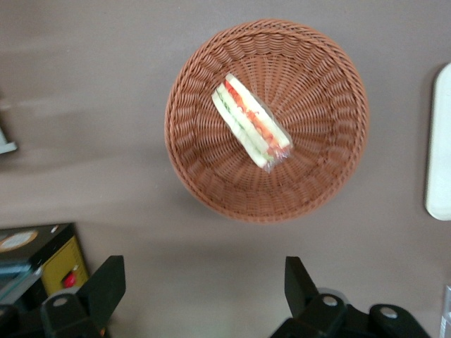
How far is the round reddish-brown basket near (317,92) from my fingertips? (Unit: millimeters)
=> Roughly 339 mm.
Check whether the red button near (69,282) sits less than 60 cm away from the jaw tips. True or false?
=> true
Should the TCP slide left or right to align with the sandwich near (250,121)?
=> Confirmed: right.
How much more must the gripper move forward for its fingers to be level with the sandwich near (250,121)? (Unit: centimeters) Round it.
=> That'd be 20 cm.
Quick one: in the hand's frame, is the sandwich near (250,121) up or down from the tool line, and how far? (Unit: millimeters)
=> It's 85 mm up.
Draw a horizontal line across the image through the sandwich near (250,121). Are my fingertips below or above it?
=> The fingertips appear below the sandwich near (250,121) in the image.
